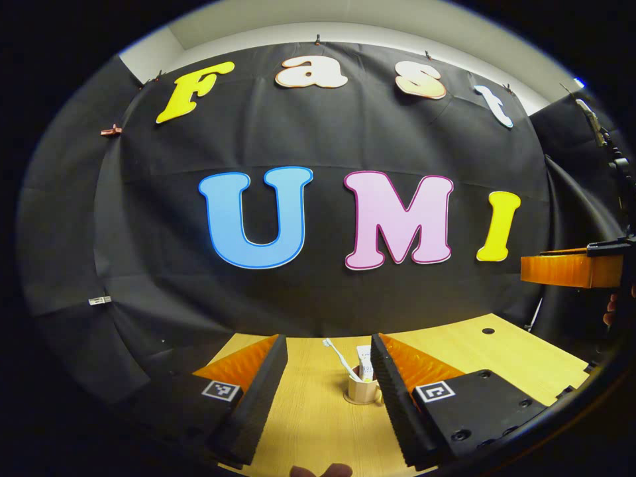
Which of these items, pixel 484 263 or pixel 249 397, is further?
pixel 484 263

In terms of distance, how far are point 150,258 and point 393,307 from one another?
87.7cm

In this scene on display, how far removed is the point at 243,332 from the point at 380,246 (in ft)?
2.064

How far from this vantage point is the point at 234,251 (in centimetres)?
58.7

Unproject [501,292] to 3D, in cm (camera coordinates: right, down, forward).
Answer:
(81.6, 27.0, 65.1)

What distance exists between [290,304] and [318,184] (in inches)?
17.22

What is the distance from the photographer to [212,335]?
67.5 cm

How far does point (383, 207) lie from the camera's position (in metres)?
0.578

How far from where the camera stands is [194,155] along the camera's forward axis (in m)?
0.537

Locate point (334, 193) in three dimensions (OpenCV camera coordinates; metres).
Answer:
(0.046, -0.142, 0.571)

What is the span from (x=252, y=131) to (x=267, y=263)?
17.70 inches

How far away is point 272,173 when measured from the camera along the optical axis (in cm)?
55.4

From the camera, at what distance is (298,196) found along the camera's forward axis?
566 millimetres

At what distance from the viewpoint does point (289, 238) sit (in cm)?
58.8

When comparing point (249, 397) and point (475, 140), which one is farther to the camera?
point (475, 140)

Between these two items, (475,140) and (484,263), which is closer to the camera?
(475,140)

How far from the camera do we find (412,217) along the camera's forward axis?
585 mm

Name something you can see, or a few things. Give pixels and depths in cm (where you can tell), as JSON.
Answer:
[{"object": "white toothpaste tube", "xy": [365, 363], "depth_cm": 37.5}, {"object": "side handle", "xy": [378, 397]}, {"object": "light wooden table", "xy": [317, 423]}]
